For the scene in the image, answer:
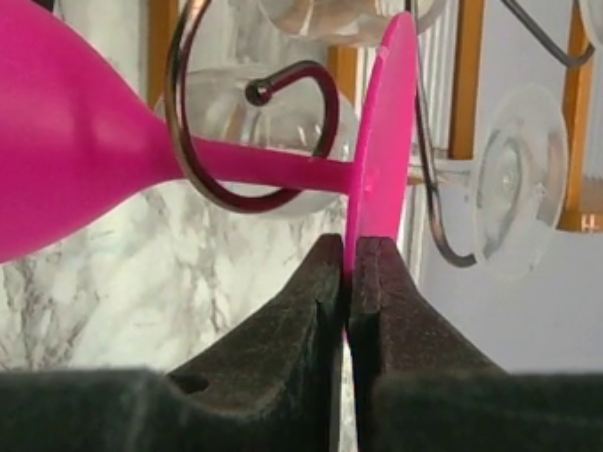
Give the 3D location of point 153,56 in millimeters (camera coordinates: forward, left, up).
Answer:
(492, 101, 118)

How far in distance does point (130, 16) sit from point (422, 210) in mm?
378

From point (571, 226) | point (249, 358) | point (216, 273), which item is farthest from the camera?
point (216, 273)

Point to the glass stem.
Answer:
[267,166]

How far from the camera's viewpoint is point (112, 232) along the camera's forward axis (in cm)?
51.8

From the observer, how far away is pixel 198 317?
23.06 inches

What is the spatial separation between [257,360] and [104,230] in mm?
449

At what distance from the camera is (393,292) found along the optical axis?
107 millimetres

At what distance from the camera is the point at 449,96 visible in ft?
1.702

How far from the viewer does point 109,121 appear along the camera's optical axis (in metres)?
0.161

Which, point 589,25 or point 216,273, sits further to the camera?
point 216,273

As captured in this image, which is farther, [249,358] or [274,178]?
[274,178]

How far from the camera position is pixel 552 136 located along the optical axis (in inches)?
9.52

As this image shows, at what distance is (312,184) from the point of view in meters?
0.154

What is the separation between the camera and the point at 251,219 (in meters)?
0.598

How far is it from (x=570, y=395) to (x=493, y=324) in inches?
28.12

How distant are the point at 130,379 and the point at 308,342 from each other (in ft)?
0.183

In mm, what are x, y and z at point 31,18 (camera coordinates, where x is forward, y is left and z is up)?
(165, 62, 48)
